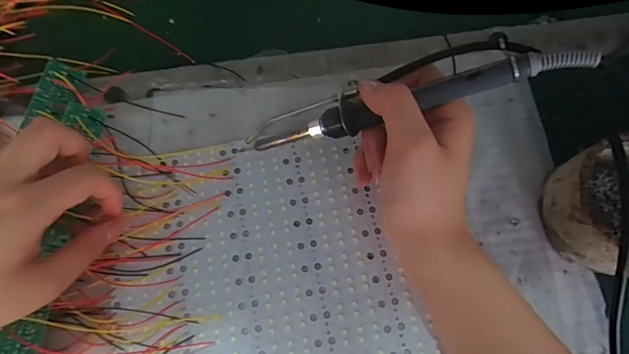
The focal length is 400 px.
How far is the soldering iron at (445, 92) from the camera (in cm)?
23.7
